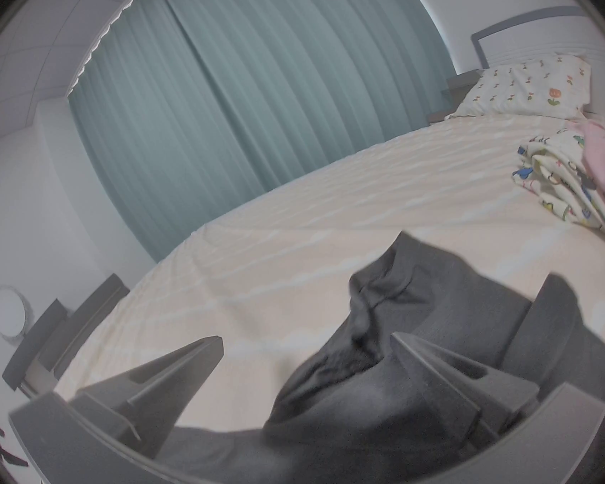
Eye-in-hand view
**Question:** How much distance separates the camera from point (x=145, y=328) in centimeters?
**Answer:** 25.8 cm.

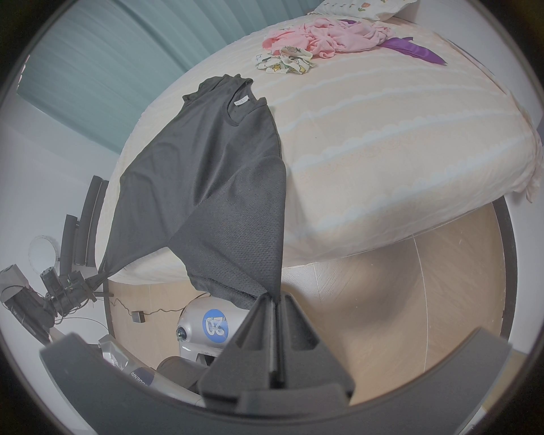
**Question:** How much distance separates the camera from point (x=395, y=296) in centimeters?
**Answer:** 38.2 cm.

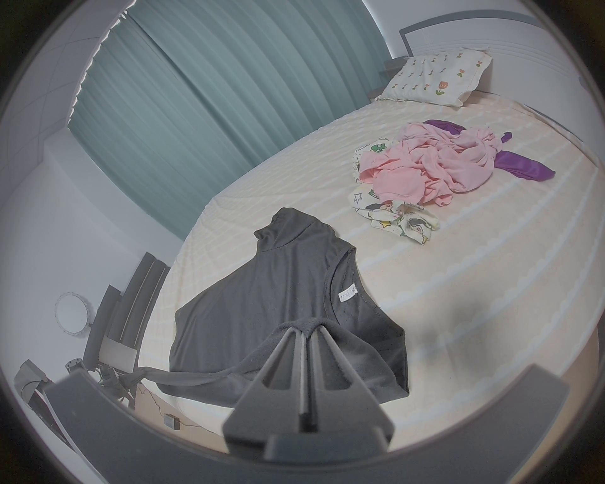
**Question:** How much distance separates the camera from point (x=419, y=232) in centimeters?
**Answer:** 21.8 cm.

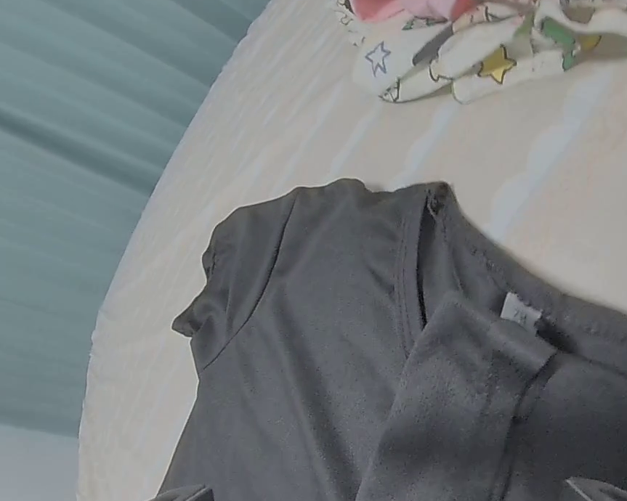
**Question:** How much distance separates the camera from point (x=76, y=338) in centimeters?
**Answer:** 178.4 cm.

